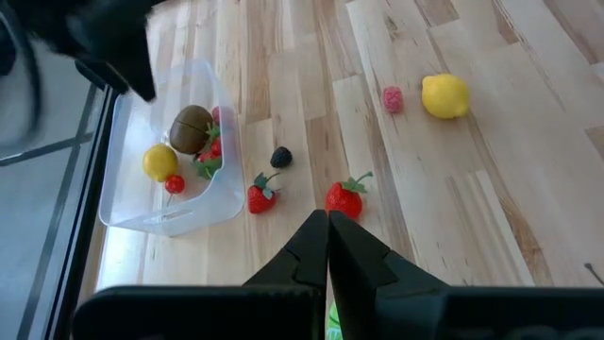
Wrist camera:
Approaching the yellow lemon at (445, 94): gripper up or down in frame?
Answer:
up
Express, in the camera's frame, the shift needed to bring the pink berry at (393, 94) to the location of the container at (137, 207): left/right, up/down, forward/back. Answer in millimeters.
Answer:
320 mm to the left, 133 mm down, 60 mm forward
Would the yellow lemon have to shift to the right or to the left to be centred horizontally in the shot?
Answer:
left
